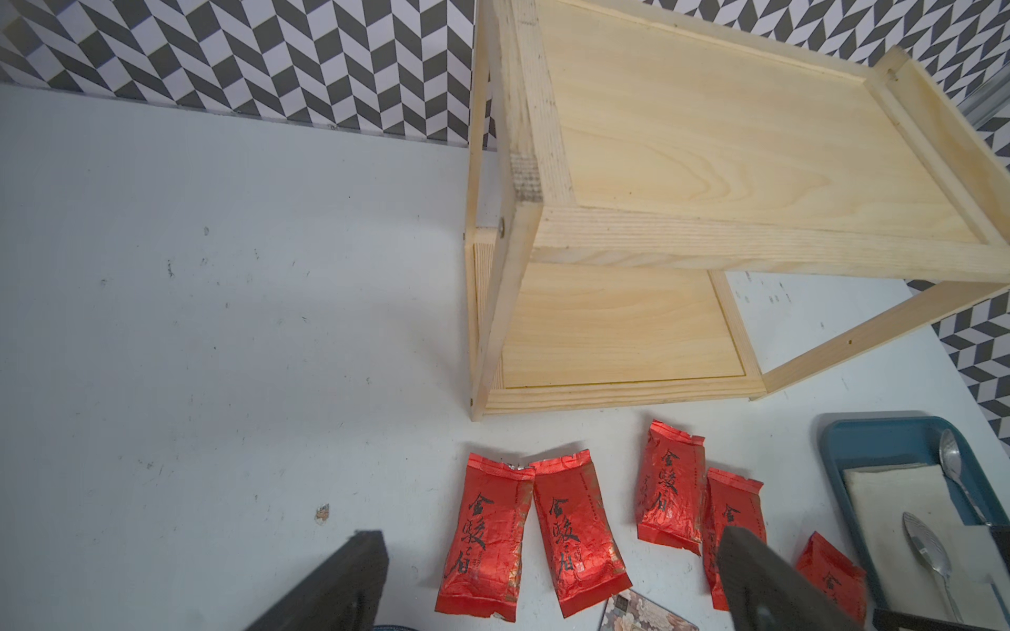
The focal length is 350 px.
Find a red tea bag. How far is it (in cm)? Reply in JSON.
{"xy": [584, 557], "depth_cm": 26.3}
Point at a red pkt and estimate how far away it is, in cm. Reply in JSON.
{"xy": [478, 590], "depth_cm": 24.5}
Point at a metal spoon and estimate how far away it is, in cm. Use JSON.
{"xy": [927, 544], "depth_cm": 34.7}
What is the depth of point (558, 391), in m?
0.315
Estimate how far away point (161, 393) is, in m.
0.262
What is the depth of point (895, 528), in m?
0.349
